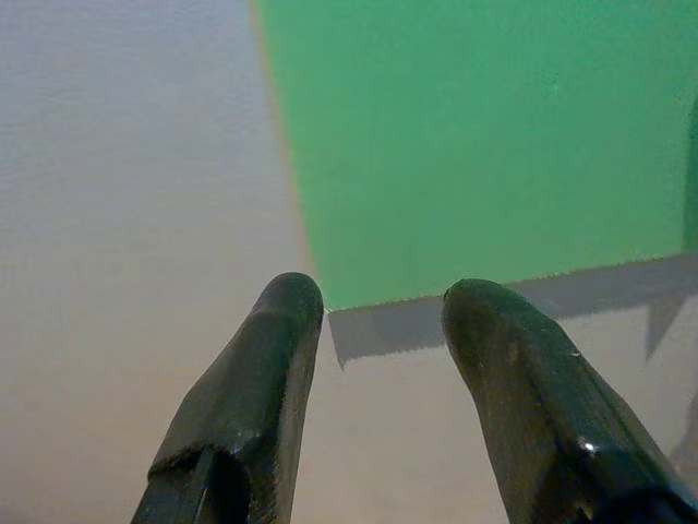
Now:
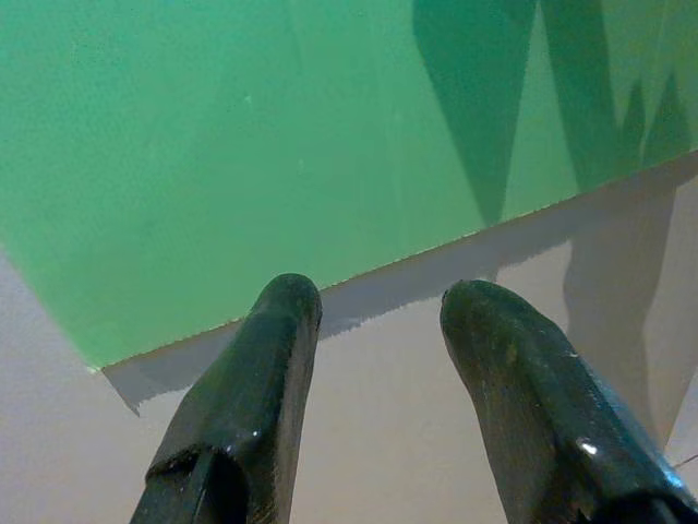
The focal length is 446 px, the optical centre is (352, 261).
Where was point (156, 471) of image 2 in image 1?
on the gripper
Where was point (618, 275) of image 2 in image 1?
out of view
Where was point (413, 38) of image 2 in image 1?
out of view
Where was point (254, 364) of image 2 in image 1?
on the gripper
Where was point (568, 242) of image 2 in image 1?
out of view
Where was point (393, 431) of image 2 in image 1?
hidden
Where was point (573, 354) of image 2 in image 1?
on the gripper
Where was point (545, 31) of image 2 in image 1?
out of view
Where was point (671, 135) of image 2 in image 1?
out of view
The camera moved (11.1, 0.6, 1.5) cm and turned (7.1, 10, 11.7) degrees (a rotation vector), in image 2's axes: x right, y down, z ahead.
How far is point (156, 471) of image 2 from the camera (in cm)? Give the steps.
In image 1: it moves with the camera, so can't triangulate
Depth ~ 5.9 cm
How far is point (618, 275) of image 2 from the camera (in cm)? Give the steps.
In image 1: out of view, so can't triangulate
Depth ~ 40.8 cm
